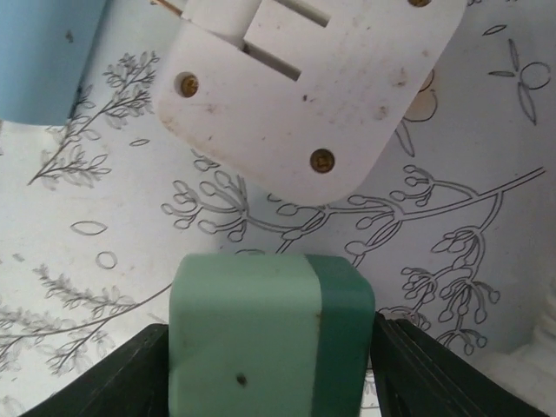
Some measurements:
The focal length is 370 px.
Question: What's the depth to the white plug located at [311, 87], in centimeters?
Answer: 8.3

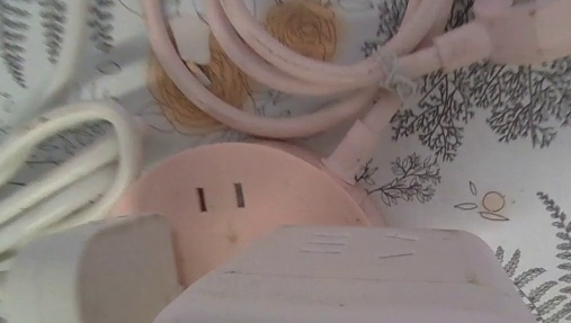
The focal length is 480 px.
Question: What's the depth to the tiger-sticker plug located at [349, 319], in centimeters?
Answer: 6.6

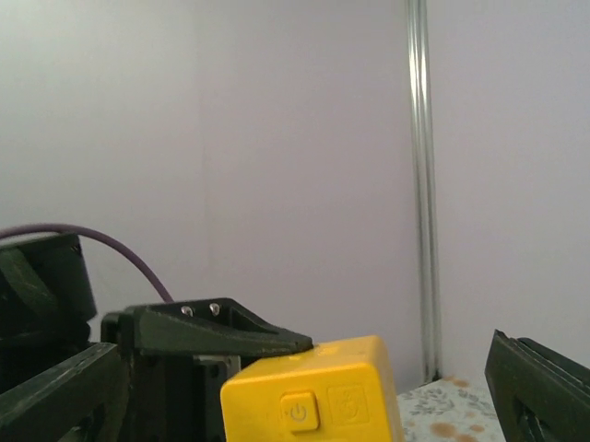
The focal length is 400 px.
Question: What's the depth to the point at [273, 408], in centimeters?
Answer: 13.7

